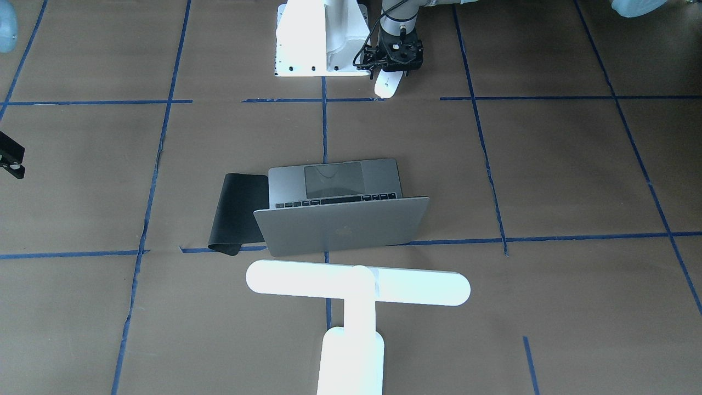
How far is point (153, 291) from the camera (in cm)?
78.1
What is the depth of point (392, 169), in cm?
91.2
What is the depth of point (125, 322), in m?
0.75
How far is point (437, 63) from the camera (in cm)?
106.5
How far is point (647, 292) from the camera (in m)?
0.82
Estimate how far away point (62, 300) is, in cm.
76.7
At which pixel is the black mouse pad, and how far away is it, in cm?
(235, 224), 83.8 cm
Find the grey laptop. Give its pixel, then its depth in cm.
(315, 209), 65.1 cm
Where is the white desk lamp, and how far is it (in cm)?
(351, 360), 42.3 cm
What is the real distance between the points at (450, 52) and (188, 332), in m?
0.97
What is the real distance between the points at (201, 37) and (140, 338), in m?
0.80
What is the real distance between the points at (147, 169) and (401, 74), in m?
0.69
